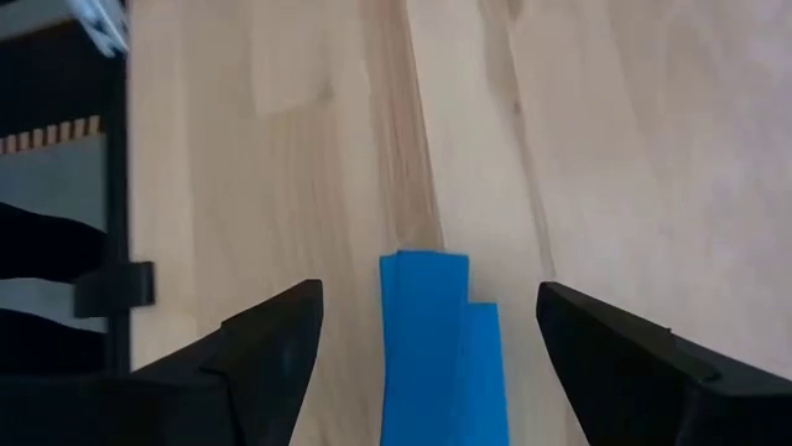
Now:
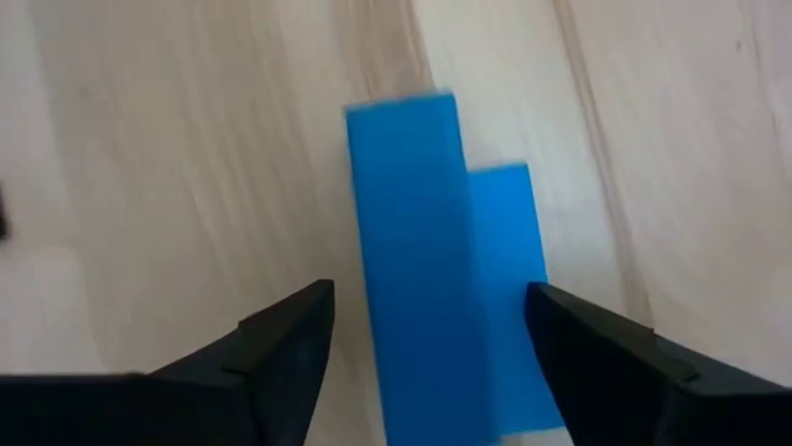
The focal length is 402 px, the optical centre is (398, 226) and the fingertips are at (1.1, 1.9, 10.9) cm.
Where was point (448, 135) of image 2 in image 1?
[460, 283]
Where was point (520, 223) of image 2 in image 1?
[494, 346]
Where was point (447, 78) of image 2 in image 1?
[453, 239]
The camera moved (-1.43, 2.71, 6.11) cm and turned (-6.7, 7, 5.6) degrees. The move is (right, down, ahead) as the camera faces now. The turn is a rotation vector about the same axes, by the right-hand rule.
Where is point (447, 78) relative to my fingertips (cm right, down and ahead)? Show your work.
Match in image 1: (453, 239)
Lens distortion: small
Without the rotation = (453, 239) rotated by (6.7, -7, -5.6) degrees = (402, 189)
Disparity in y = 189 - 78 = 111 px
Pixels from centre = 189 - 226 = -37 px
Depth = (focal length * move down - pixels from centre * move ahead) / disparity = (402 * 2.71 - (-37) * 6.11) / 111 = (1089.42 - (-226.07)) / 111 = 1315.49 / 111 = 11.9 cm
Right of the camera = (x - centre x) * depth / focal length = (447 - 398) * 11.9 / 402 = 1.5 cm
Down from the camera = (y - centre y) * depth / focal length = (78 - 226) * 11.9 / 402 = -4.4 cm
Offset = (right, down, depth) - fingertips = (1.5, -4.4, 11.9) - (1.1, 1.9, 10.9) = (0.4, -6.3, 1.0) cm
Would the fingertips close on that exact spot? no
